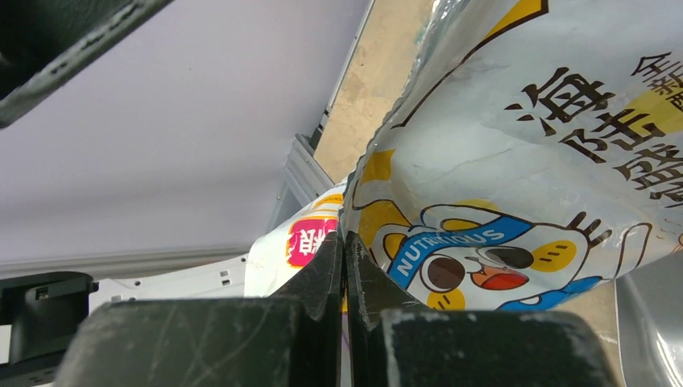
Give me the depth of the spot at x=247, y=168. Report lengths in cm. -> 68.0 centimetres
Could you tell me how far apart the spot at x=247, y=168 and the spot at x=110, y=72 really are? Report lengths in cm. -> 27.1 centimetres
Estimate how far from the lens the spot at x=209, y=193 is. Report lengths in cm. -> 67.3 centimetres
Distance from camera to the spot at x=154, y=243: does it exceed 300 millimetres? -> yes
